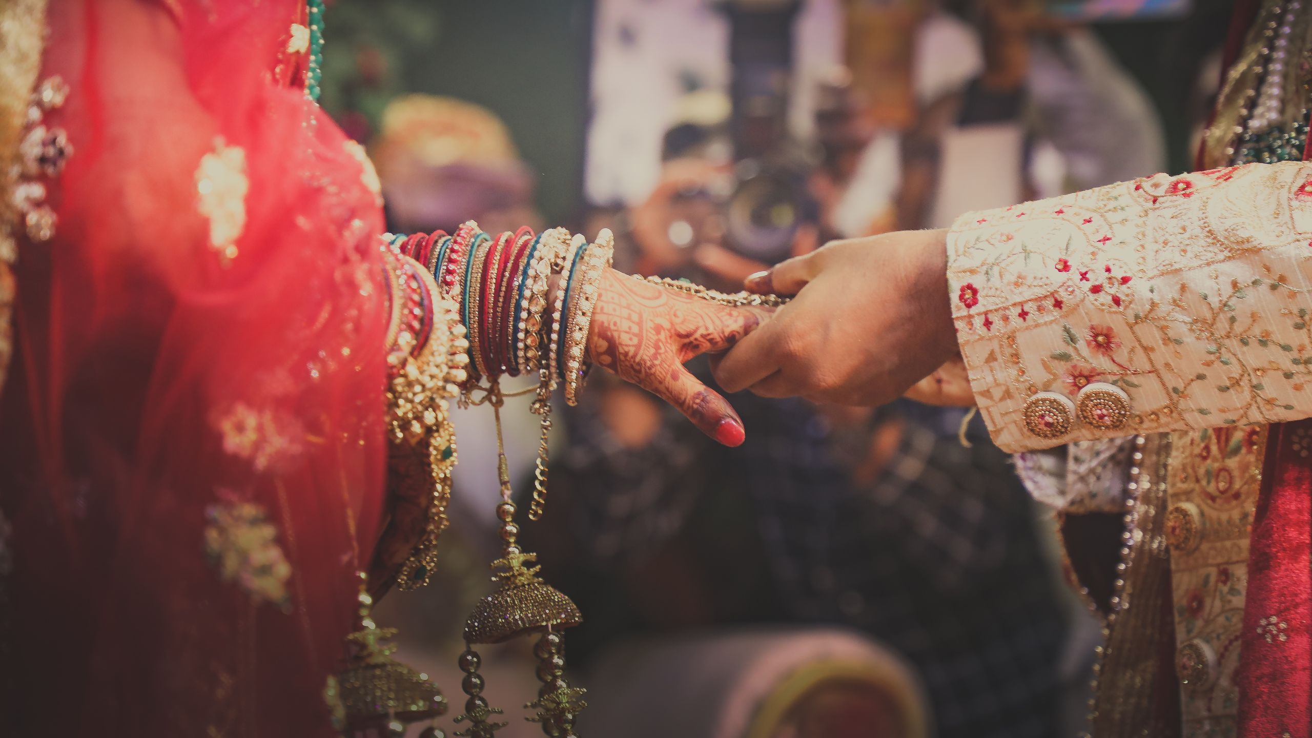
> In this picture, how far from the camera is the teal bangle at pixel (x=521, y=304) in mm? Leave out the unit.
518
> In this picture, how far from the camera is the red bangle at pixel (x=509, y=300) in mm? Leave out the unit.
520
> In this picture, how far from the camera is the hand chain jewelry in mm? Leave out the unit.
601
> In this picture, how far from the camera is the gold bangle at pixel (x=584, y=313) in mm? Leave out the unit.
520
